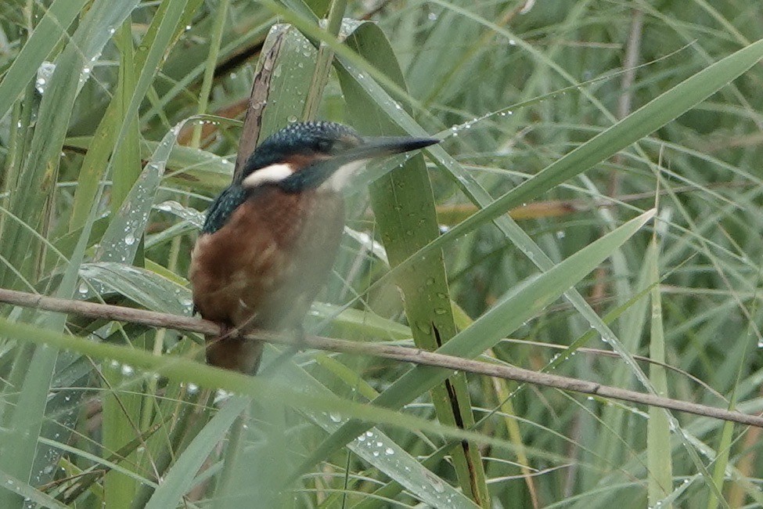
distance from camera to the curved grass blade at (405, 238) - 61.1 cm
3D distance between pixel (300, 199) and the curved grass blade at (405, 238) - 8.3 cm
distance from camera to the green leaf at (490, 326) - 53.3 cm
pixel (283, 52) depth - 64.2 cm
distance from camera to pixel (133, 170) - 62.2 cm
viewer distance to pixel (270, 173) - 67.7 cm
